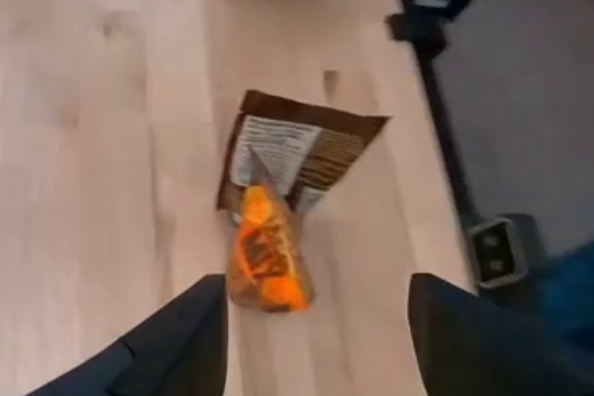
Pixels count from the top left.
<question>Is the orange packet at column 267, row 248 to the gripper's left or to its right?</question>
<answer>left</answer>
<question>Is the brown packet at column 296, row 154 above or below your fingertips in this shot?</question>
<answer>above</answer>
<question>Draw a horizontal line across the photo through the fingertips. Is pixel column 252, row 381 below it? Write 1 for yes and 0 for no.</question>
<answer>1</answer>
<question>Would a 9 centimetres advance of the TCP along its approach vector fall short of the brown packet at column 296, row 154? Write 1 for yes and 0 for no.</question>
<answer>1</answer>
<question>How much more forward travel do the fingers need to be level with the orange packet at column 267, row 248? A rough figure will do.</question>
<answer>7 inches</answer>
